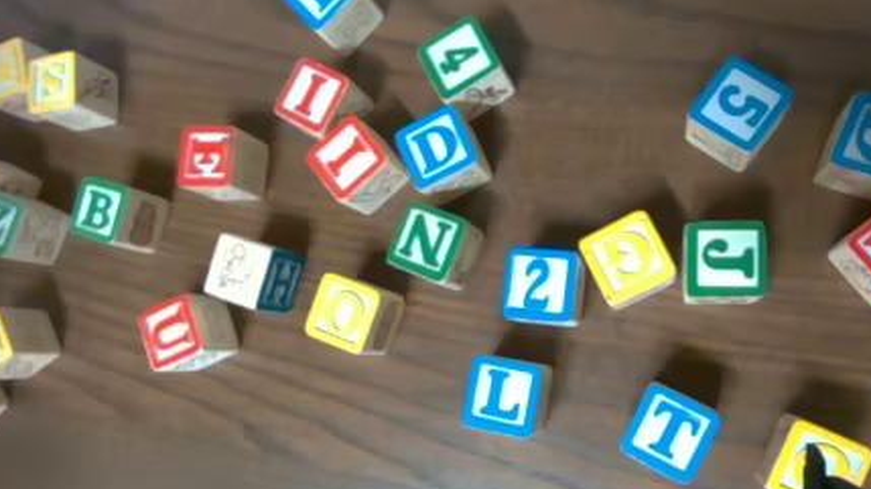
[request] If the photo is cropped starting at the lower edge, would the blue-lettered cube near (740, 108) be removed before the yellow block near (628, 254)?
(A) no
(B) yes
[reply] (A) no
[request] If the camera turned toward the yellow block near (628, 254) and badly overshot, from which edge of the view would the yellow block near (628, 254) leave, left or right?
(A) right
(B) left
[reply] (B) left
